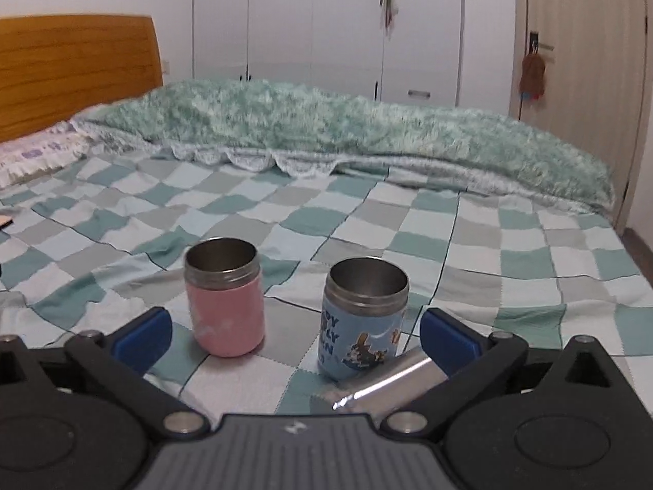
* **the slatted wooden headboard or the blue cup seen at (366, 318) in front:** The blue cup.
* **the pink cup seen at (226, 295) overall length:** 13.2 cm.
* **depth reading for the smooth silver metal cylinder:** 29.8 cm.
